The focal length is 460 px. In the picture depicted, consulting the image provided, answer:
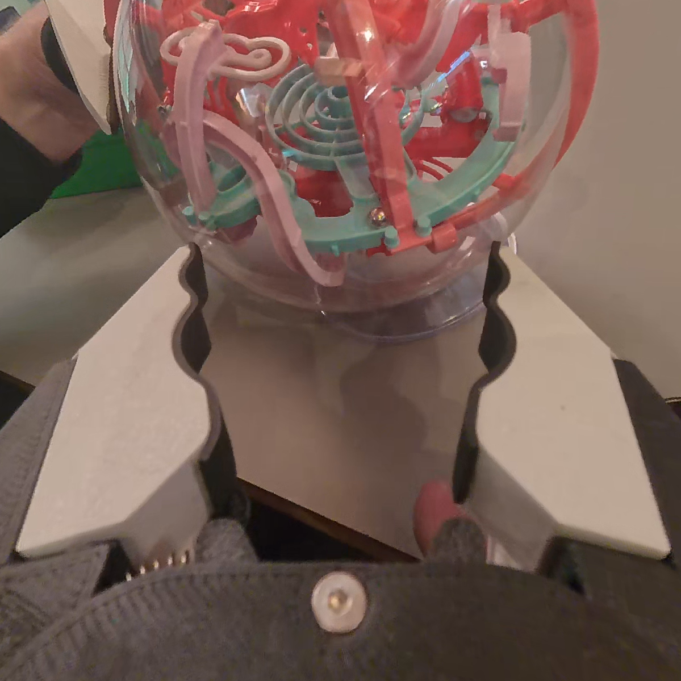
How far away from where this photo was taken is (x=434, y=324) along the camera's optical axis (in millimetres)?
214

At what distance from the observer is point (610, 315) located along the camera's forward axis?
186 mm

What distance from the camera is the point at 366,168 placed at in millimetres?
116

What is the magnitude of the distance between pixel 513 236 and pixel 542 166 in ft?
0.326

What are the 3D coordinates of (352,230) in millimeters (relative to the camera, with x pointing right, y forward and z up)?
(4, 122, 31)

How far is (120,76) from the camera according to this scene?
132 mm

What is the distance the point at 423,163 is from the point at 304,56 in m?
0.043

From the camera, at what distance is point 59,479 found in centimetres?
6.9

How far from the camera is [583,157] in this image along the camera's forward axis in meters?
0.250

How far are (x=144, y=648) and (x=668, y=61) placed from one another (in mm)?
394

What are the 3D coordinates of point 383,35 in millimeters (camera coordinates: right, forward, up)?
(11, 108, 78)

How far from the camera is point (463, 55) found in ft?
0.365

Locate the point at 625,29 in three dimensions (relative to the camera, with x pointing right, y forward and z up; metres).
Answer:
(0.221, 0.323, 0.240)

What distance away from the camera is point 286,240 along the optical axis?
0.389 ft

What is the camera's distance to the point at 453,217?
0.412 ft

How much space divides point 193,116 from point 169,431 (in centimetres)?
8.3
